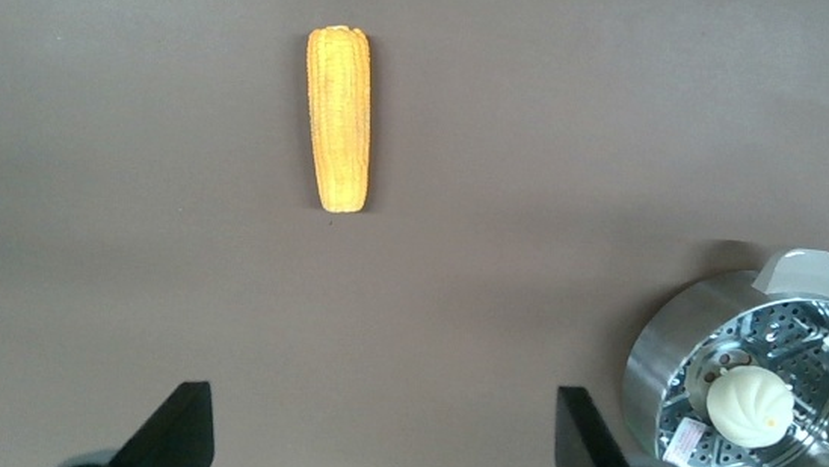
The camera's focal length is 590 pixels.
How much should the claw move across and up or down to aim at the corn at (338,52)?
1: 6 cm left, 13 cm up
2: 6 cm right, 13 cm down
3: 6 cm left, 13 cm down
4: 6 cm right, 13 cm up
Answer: 1: 6 cm left, 13 cm up
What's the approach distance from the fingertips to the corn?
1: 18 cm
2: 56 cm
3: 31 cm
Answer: 3: 31 cm
